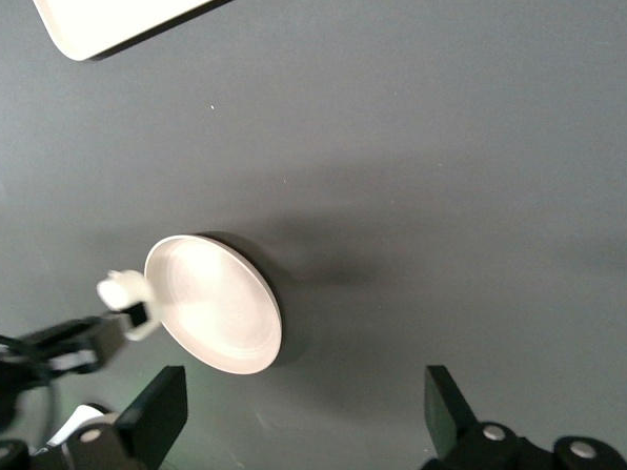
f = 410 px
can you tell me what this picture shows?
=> a robot arm's white-tipped gripper is at the edge of a tilted, pale round dish above a plain gray surface, with part of a white rounded-corner object at the top and black gripper parts along the bottom.
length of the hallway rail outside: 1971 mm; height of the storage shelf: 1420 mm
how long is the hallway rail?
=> 1971 mm
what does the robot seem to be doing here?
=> handling a pale round dish
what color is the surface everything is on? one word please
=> gray
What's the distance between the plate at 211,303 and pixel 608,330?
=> 16.3 inches
